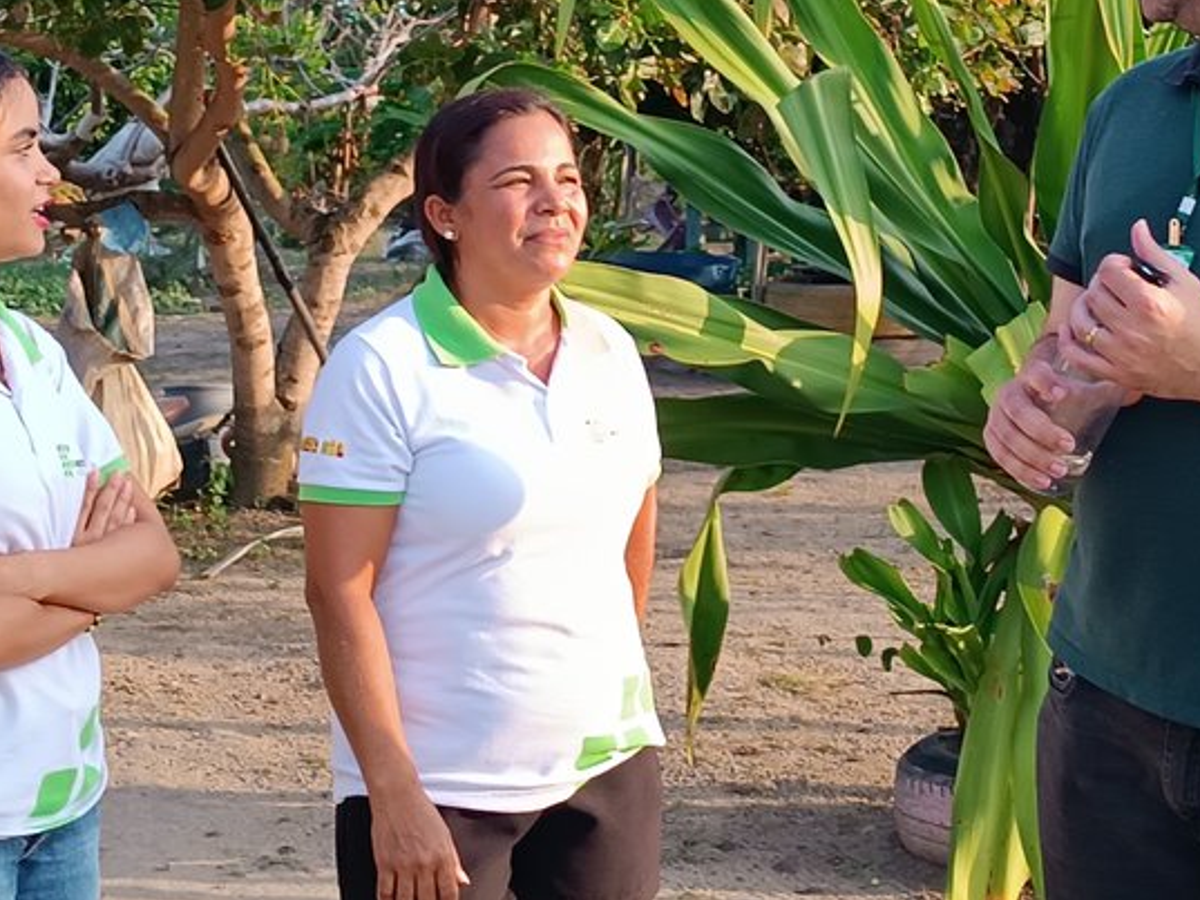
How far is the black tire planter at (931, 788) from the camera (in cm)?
378.9
